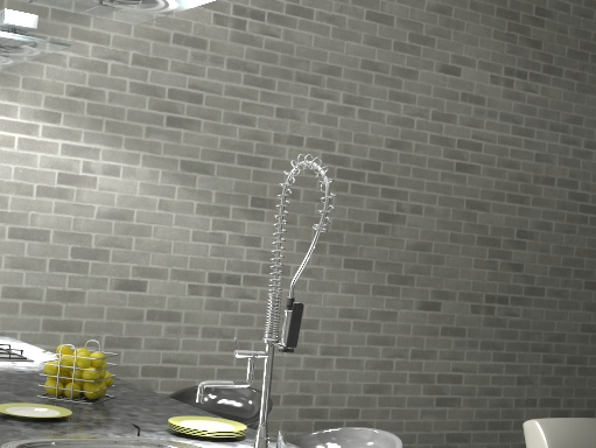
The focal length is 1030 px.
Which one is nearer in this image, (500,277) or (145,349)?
(145,349)

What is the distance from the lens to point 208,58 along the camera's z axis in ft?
21.7

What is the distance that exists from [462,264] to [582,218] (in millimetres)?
1332

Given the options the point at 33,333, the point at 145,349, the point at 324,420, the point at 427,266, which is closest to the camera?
the point at 33,333

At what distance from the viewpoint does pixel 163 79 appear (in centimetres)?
644

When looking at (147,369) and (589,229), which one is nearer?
(147,369)

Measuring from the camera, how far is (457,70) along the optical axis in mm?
7813

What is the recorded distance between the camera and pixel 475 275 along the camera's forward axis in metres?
7.97

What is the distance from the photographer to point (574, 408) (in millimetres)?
8610

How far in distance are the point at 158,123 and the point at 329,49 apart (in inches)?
56.2

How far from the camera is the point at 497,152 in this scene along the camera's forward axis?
8.06 metres

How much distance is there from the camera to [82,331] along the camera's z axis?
20.3ft

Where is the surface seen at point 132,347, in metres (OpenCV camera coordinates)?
(-1.03, 0.76, 6.36)

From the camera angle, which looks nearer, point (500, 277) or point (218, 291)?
point (218, 291)

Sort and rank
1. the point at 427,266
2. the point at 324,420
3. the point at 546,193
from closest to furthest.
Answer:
the point at 324,420 → the point at 427,266 → the point at 546,193

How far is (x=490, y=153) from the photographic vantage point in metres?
8.02

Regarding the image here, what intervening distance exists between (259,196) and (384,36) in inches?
60.7

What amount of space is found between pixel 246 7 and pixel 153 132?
1080 millimetres

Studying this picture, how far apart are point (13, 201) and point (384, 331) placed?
291 centimetres

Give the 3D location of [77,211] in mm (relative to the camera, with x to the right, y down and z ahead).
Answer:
(-1324, -73, 6131)

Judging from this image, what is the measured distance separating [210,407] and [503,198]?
174 inches

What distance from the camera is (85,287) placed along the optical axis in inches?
243

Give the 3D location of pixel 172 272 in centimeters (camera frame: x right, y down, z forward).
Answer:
(-80, 31, 651)
